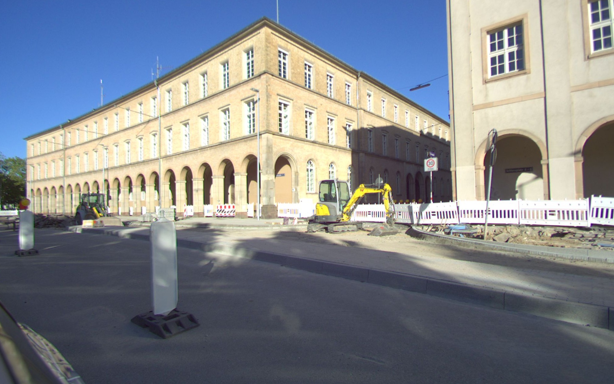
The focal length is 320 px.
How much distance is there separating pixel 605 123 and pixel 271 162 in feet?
55.9

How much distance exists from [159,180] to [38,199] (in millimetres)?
33933

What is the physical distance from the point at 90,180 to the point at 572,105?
50290 millimetres

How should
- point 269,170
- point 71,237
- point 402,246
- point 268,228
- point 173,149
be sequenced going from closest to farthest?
point 402,246
point 71,237
point 268,228
point 269,170
point 173,149

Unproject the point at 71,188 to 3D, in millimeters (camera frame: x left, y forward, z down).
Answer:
(36131, 48877, -449)

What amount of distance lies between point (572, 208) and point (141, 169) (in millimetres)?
36221

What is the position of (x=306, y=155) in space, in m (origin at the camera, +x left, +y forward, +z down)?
(0.05, 25.62, -2.83)

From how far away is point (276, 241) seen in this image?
11862mm

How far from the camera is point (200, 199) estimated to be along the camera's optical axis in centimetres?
2855

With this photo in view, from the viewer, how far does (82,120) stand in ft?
147

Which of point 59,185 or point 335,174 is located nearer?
point 335,174

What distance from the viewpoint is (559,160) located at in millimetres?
12073

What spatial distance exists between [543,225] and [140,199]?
36908 mm

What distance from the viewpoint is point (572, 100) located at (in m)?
11.9

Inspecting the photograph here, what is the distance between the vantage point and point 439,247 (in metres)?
9.35

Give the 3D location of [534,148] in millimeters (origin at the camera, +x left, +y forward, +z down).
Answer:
(-10477, 14940, -1960)

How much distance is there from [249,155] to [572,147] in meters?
18.3

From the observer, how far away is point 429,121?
47.5m

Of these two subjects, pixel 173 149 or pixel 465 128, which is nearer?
pixel 465 128

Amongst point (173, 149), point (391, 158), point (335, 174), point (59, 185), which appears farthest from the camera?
point (59, 185)

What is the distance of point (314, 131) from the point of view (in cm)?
2670

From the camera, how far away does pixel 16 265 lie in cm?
740

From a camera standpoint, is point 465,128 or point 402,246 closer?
point 402,246
